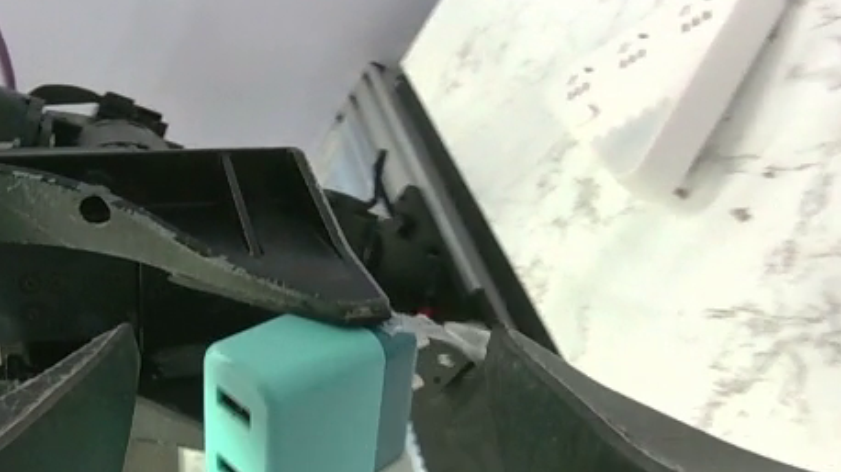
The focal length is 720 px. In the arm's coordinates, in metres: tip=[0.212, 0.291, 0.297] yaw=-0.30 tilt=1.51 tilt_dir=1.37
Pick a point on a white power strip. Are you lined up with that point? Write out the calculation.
White power strip: at (647, 98)
Going straight down, the gripper lands at: (333, 351)
Gap right in the picture: about -0.033 m (measured in the arm's xy plane; from this camera angle, the point appears right of the landing spot)
Gap up in the picture: about 0.224 m
Picture right, in the arm's axes = (cos(yaw), sin(yaw)) = (cos(-0.30), sin(-0.30)) = (0.955, -0.296)
Picture up, in the arm's axes = (-sin(yaw), cos(yaw)) = (0.296, 0.955)
Move = gap right * picture right + gap up * picture up = -0.033 * (0.955, -0.296) + 0.224 * (0.296, 0.955) = (0.035, 0.224) m
Target = tip + move = (0.212, 0.291) + (0.035, 0.224) = (0.247, 0.515) m
Distance to move = sqrt(0.035^2 + 0.224^2) = 0.227 m
Lined up (within 0.02 m)? 0.227 >= 0.02, so no
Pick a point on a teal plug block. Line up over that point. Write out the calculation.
Teal plug block: at (292, 382)
Going straight down, the gripper lands at: (333, 351)
Gap right in the picture: about -0.001 m
Gap up in the picture: about -0.009 m
Picture right, in the arm's axes = (cos(yaw), sin(yaw)) = (cos(-0.30), sin(-0.30)) = (0.955, -0.296)
Picture up, in the arm's axes = (-sin(yaw), cos(yaw)) = (0.296, 0.955)
Move = gap right * picture right + gap up * picture up = -0.001 * (0.955, -0.296) + (-0.009) * (0.296, 0.955) = (-0.004, -0.008) m
Target = tip + move = (0.212, 0.291) + (-0.004, -0.008) = (0.208, 0.283) m
Distance to move = sqrt((-0.004)^2 + (-0.008)^2) = 0.009 m
Already lined up (within 0.02 m)? 0.009 < 0.02, so yes
